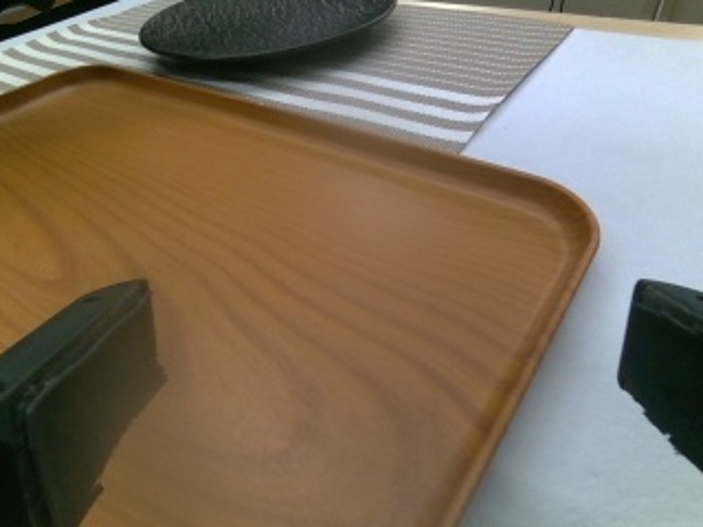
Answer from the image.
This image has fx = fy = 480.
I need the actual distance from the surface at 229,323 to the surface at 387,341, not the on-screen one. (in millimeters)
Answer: Roughly 57 mm
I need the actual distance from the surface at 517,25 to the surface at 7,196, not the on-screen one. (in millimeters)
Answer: Roughly 365 mm
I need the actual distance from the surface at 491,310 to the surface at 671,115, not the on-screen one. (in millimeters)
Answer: Roughly 182 mm
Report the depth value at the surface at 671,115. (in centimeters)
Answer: Roughly 25.9 cm
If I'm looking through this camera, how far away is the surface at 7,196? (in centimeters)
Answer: Roughly 24.4 cm
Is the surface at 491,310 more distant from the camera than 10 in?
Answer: No
